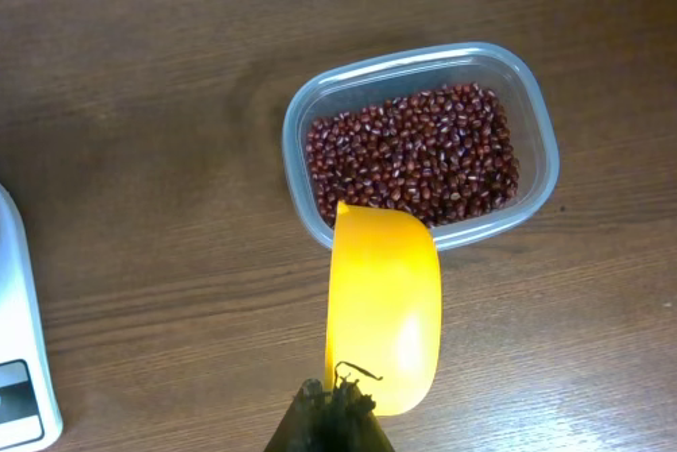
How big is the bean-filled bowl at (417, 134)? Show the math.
Real size ≈ 16.2 cm
Edge pixels: (289, 180), (549, 122)
Size in the image = √((549 - 289)² + (180 - 122)²) = 266 px
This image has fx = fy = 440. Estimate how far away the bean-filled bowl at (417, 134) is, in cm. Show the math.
Depth = focal length × real size / size in the image = 440 × 16.2 / 266 = 26.8 cm
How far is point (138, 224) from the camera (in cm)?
32.4
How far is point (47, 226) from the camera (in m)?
0.322
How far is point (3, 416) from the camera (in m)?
0.287
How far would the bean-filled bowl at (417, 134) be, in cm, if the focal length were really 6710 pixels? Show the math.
Depth = focal length × real size / size in the image = 6710 × 16.2 / 266 = 408.7 cm
